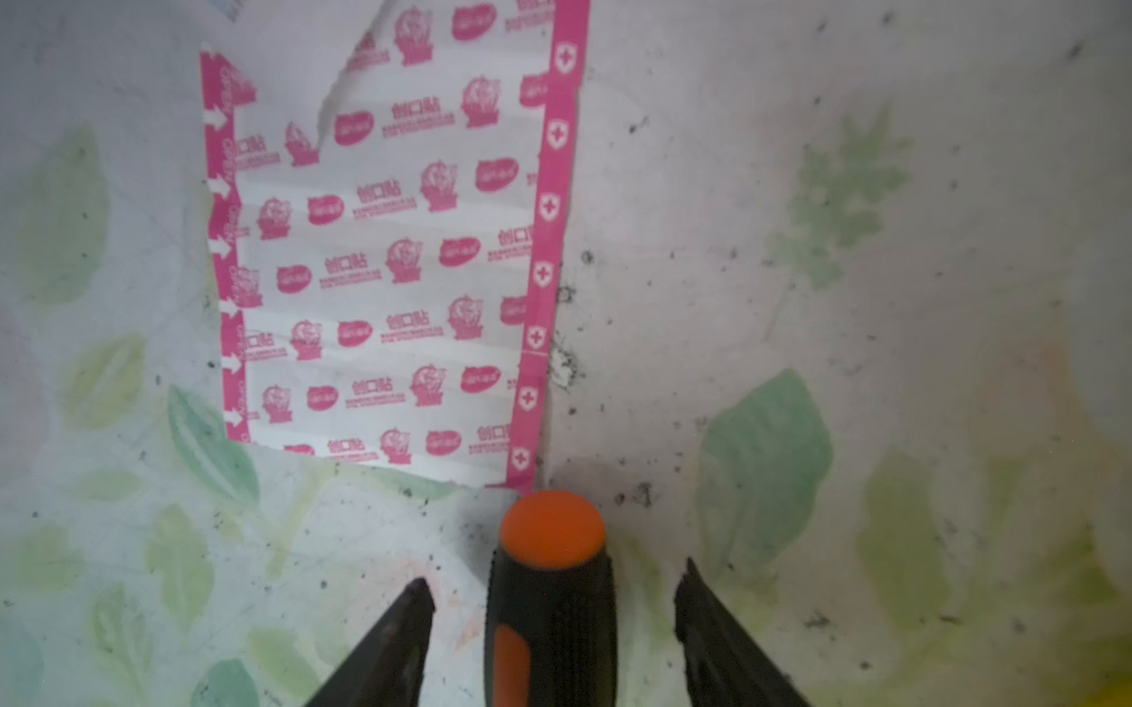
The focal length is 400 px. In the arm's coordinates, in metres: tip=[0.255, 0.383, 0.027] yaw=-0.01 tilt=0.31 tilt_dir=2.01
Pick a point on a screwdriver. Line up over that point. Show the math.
Screwdriver: pixel (552, 610)
Where the gripper would land: (551, 596)
Gap right in the image ≈ 0.002 m
Gap up in the image ≈ 0.010 m (measured parallel to the ground, though from here the point appears below the landing spot)
Image right, in the arm's axes = (cos(yaw), sin(yaw)) = (cos(-0.01), sin(-0.01)) = (1.000, -0.010)
Image up, in the arm's axes = (-sin(yaw), cos(yaw)) = (0.010, 1.000)
Move = gap right · image right + gap up · image up = 0.002 · (1.000, -0.010) + 0.010 · (0.010, 1.000) = (0.002, 0.010) m
Goal = tip + move = (0.255, 0.383) + (0.002, 0.010) = (0.257, 0.393) m
Length of the move = √(0.002² + 0.010²) = 0.010 m
Lined up before moving (within 0.02 m)? 0.010 < 0.02, so yes
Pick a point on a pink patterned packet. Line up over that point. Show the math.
Pink patterned packet: pixel (387, 237)
Where the gripper would land: (551, 596)
Gap right in the image ≈ -0.041 m
Gap up in the image ≈ 0.080 m
Image right, in the arm's axes = (cos(yaw), sin(yaw)) = (cos(-0.01), sin(-0.01)) = (1.000, -0.010)
Image up, in the arm's axes = (-sin(yaw), cos(yaw)) = (0.010, 1.000)
Move = gap right · image right + gap up · image up = -0.041 · (1.000, -0.010) + 0.080 · (0.010, 1.000) = (-0.040, 0.080) m
Goal = tip + move = (0.255, 0.383) + (-0.040, 0.080) = (0.215, 0.463) m
Length of the move = √((-0.040)² + 0.080²) = 0.089 m
Lined up before moving (within 0.02 m)? 0.089 ≥ 0.02, so no
